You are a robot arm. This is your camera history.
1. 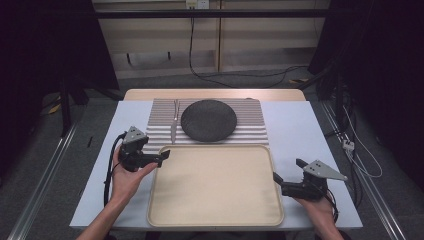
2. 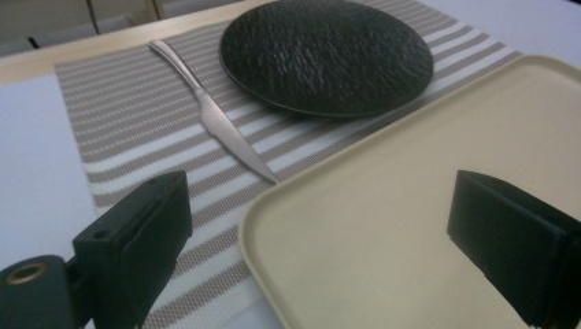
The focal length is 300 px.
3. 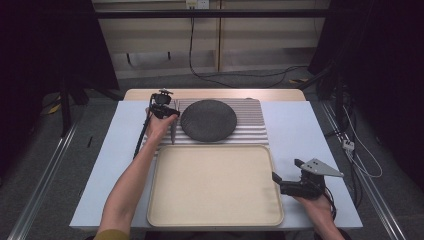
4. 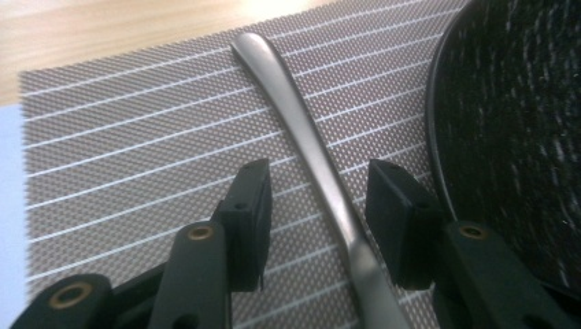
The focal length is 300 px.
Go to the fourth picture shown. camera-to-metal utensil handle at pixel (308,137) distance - 12.1 centimeters
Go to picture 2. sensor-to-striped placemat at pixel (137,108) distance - 25.9 centimeters
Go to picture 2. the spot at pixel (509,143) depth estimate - 24.9 centimeters
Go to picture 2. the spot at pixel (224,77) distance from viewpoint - 29.2 centimeters
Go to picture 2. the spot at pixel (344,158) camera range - 22.1 centimeters
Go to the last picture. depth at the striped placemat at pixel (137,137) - 12.0 centimeters
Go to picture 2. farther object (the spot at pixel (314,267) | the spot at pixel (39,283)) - the spot at pixel (314,267)
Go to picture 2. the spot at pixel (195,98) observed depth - 27.2 centimeters
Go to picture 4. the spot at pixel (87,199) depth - 10.9 centimeters
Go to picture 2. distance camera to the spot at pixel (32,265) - 5.9 centimeters
